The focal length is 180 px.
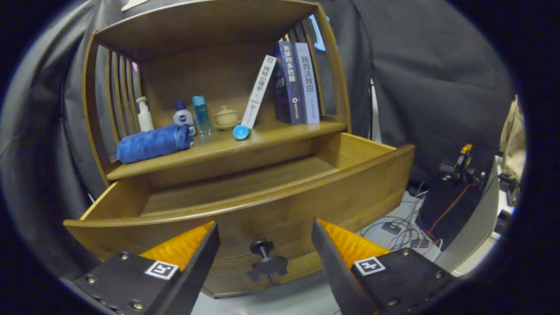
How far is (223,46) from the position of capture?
52.7 cm

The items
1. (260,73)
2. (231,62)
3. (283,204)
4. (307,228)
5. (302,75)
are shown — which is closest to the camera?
(283,204)

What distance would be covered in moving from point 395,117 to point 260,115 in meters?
0.888

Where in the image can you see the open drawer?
[240,199]

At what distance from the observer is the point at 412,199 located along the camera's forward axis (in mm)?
1079

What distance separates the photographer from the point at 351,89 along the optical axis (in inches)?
34.18

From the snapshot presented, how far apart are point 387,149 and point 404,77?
903mm

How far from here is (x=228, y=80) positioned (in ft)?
1.902

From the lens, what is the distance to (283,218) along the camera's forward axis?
176 mm

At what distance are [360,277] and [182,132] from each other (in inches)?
15.52

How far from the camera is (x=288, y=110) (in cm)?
47.4

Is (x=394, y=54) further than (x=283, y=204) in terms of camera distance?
Yes

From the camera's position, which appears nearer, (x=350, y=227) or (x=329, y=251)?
(x=329, y=251)

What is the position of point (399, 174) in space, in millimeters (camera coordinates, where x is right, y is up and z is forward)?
(195, -31, 246)

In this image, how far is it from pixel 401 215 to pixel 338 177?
1197 mm

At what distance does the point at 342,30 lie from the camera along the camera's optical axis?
73.8 centimetres

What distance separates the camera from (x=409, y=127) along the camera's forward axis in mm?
888

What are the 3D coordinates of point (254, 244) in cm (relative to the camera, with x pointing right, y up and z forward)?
(-2.5, -10.5, 16.9)
